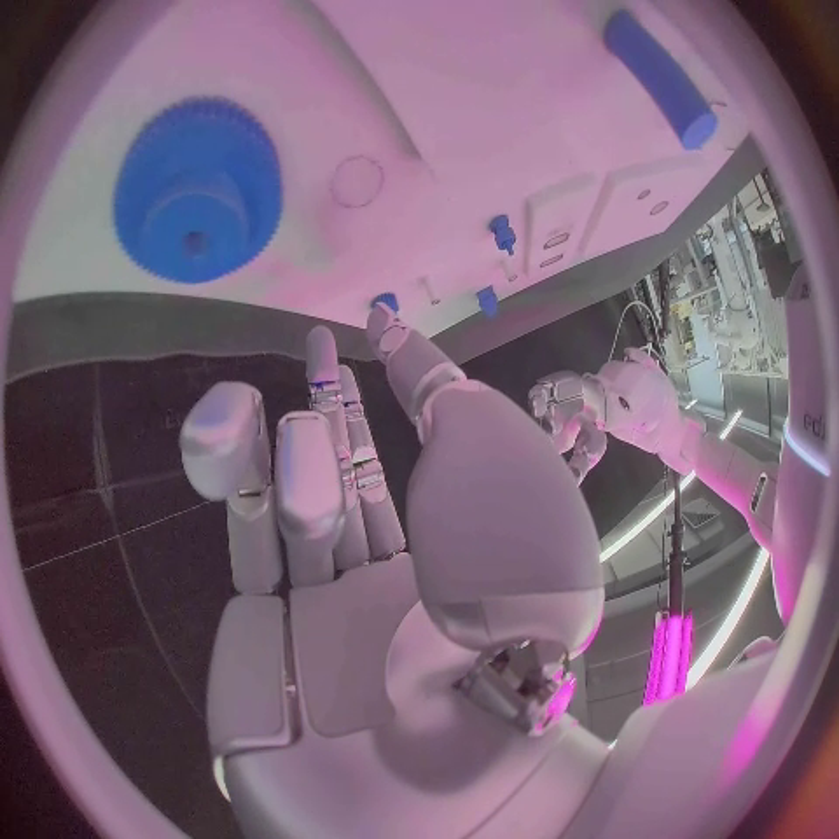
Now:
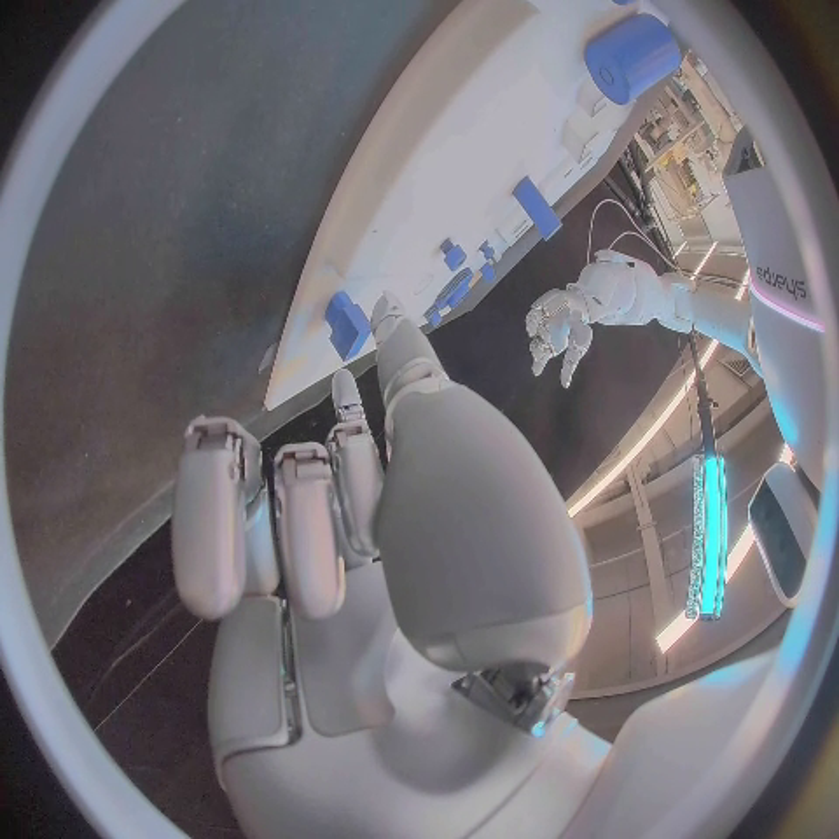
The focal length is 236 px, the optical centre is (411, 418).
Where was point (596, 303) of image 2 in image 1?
[622, 406]
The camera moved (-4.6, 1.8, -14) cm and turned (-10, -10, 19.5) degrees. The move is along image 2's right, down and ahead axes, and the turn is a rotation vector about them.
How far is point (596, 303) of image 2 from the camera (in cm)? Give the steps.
Match in image 1: (622, 406)
Lens distortion: too large to triangulate
Depth ≈ 29.2 cm
